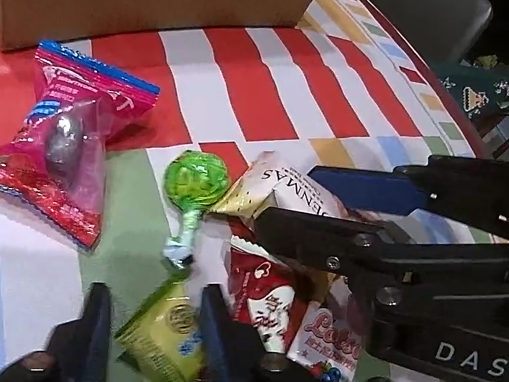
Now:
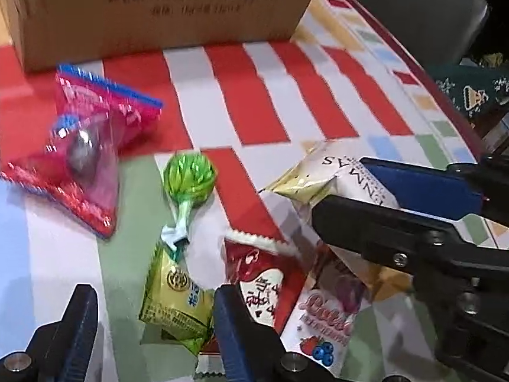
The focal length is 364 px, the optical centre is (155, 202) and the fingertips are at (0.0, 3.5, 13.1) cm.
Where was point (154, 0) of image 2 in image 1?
out of view
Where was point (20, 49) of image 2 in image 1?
out of view
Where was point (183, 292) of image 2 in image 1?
[183, 335]
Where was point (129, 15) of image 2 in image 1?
out of view
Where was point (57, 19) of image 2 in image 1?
out of view
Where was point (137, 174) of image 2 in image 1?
[127, 172]
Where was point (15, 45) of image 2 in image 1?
out of view
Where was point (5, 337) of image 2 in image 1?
out of view
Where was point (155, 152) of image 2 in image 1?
[147, 147]
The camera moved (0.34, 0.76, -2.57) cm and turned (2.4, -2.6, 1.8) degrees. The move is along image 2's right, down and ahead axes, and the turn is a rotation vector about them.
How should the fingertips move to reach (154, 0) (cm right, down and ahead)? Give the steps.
Same point in image 1: out of view, so can't triangulate
Depth by eye ≈ 19.9 cm
Right of the camera ≈ -0.1 cm
Down from the camera ≈ -12.4 cm
From the fingertips = (right, down, depth) − fingertips = (-0.1, -12.4, 19.9) − (0.0, 3.5, 13.1) = (-0.1, -15.9, 6.8) cm
Between the fingers? no
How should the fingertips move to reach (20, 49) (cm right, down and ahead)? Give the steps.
Same point in image 1: out of view, so can't triangulate
Depth by eye ≈ 19.6 cm
Right of the camera ≈ -8.2 cm
Down from the camera ≈ -9.3 cm
From the fingertips = (right, down, depth) − fingertips = (-8.2, -9.3, 19.6) − (0.0, 3.5, 13.1) = (-8.2, -12.8, 6.5) cm
Between the fingers? no
